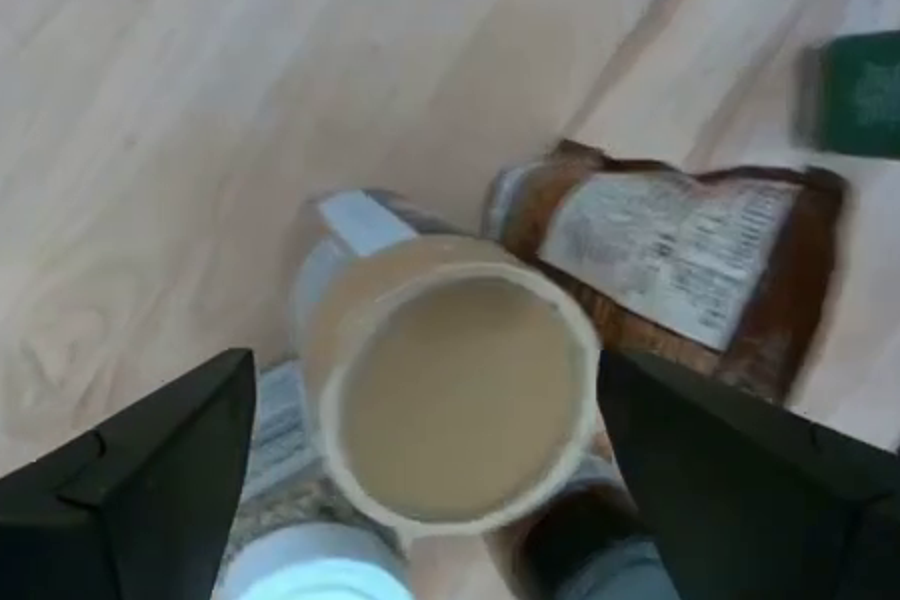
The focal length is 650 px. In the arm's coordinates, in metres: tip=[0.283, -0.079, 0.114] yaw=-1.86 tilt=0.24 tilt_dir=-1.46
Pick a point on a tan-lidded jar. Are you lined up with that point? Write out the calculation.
Tan-lidded jar: pixel (447, 395)
Spot straight below the gripper: (413, 355)
Offset right in the picture ≈ 0.007 m
Offset up in the picture ≈ -0.008 m
Picture right, in the arm's axes = (cos(yaw), sin(yaw)) = (cos(-1.86), sin(-1.86)) = (-0.285, -0.958)
Picture up, in the arm's axes = (-sin(yaw), cos(yaw)) = (0.958, -0.285)
Move = offset right × picture right + offset up × picture up = 0.007 × (-0.285, -0.958) + (-0.008) × (0.958, -0.285) = (-0.010, -0.004) m
Goal = tip + move = (0.283, -0.079) + (-0.010, -0.004) = (0.273, -0.083) m
Distance to move = √((-0.010)² + (-0.004)²) = 0.011 m
Lined up (within 0.02 m)? 0.011 < 0.02, so yes
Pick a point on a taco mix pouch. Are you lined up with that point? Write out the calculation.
Taco mix pouch: pixel (677, 257)
Spot straight below the gripper: (413, 355)
Offset right in the picture ≈ 0.070 m
Offset up in the picture ≈ 0.007 m
Picture right, in the arm's axes = (cos(yaw), sin(yaw)) = (cos(-1.86), sin(-1.86)) = (-0.285, -0.958)
Picture up, in the arm's axes = (-sin(yaw), cos(yaw)) = (0.958, -0.285)
Move = offset right × picture right + offset up × picture up = 0.070 × (-0.285, -0.958) + 0.007 × (0.958, -0.285) = (-0.013, -0.069) m
Goal = tip + move = (0.283, -0.079) + (-0.013, -0.069) = (0.270, -0.148) m
Distance to move = √((-0.013)² + (-0.069)²) = 0.070 m
Lined up (within 0.02 m)? 0.070 ≥ 0.02, so no
